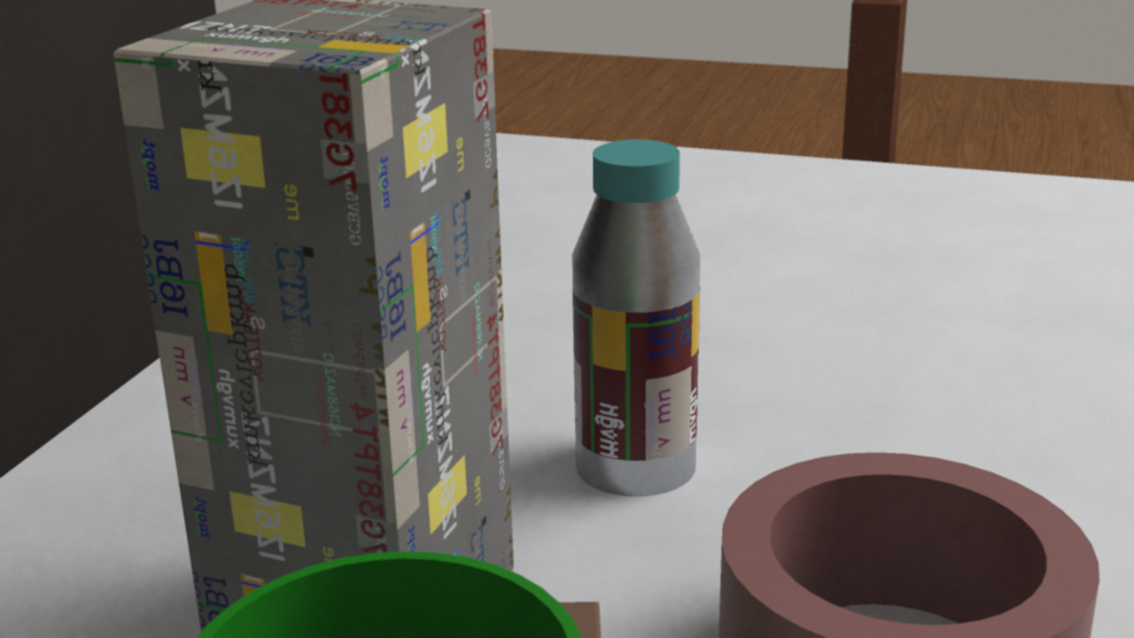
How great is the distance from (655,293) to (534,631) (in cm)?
18.2

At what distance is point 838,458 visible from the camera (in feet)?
1.46

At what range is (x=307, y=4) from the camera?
394 mm

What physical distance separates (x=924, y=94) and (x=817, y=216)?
374.9cm

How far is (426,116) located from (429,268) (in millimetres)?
40

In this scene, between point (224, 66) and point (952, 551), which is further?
point (952, 551)

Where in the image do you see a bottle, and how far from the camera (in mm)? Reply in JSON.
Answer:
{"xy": [636, 325], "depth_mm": 488}

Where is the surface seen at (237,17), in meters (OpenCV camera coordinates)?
(-0.088, -0.081, 0.381)

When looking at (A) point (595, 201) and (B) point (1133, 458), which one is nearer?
(A) point (595, 201)

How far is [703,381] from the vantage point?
0.60 meters

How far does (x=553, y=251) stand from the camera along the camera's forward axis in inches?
29.14

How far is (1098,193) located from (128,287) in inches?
23.48

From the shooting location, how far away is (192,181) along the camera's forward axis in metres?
0.36

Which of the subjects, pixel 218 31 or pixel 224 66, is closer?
pixel 224 66

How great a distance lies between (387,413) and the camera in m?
0.36

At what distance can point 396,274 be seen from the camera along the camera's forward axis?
1.165 ft

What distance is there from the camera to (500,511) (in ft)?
1.45

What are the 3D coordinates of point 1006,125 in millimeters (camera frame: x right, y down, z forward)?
(1251, -550, 4036)
